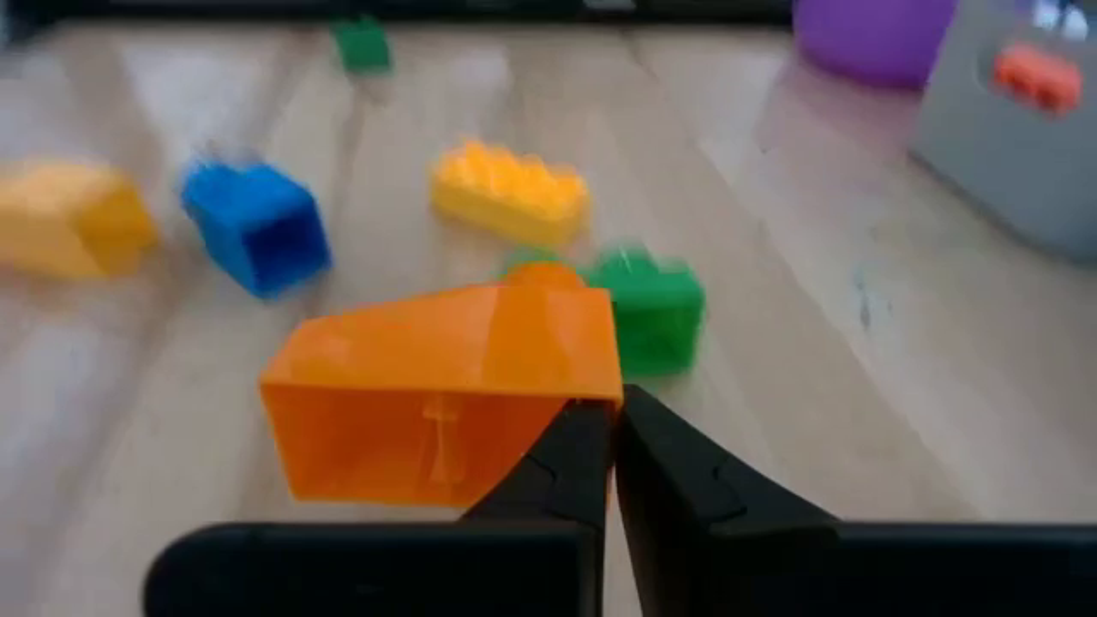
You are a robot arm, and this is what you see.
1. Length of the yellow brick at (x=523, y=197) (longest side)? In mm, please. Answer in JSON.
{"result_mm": 67}
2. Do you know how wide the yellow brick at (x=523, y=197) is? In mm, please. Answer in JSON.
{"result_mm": 34}
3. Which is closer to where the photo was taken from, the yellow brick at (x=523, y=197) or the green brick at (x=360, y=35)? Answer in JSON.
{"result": "yellow brick"}
